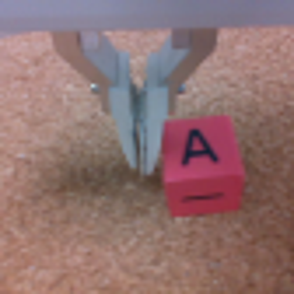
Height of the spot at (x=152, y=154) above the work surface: 3.3 centimeters
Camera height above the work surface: 17.0 centimeters
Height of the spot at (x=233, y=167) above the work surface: 3.5 centimeters
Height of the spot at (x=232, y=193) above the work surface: 1.9 centimeters
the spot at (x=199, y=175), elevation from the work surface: 3.4 centimeters
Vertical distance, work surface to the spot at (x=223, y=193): 1.9 centimeters
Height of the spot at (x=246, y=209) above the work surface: 0.0 centimeters
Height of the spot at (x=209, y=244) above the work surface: 0.0 centimeters
